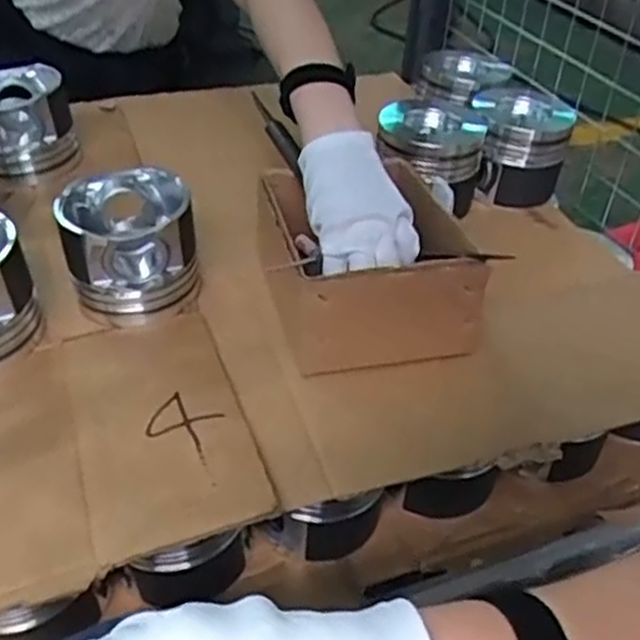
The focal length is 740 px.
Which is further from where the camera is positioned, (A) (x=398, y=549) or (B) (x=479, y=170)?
(B) (x=479, y=170)

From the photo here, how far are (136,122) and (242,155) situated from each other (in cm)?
20.0

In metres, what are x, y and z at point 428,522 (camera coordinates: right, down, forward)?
(0.092, 0.171, 0.634)

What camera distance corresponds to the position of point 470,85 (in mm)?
859

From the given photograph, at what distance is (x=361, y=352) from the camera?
58.9 cm

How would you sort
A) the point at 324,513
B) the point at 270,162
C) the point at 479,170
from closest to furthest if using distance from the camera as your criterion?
the point at 324,513
the point at 270,162
the point at 479,170

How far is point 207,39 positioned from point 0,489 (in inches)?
32.58

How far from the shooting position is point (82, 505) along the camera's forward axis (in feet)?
1.622

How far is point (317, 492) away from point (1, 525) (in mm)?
212

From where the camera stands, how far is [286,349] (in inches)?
23.97

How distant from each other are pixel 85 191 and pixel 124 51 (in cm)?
48.6

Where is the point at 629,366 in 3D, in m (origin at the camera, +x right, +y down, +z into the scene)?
(0.311, 0.046, 0.757)

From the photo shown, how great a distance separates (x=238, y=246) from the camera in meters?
0.706

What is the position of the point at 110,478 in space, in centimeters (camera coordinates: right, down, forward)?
(-14.5, 11.0, 51.3)

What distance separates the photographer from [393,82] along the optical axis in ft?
3.571

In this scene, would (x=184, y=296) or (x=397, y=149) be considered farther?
(x=397, y=149)

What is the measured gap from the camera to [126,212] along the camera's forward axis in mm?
650

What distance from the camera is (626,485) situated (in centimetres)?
67.4

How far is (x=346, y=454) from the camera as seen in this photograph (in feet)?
1.809

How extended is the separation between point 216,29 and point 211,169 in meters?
0.410

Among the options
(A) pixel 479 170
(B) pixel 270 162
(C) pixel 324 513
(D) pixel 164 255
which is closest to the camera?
(C) pixel 324 513

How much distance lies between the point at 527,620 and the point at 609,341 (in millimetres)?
505

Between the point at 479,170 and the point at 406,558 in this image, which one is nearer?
the point at 406,558
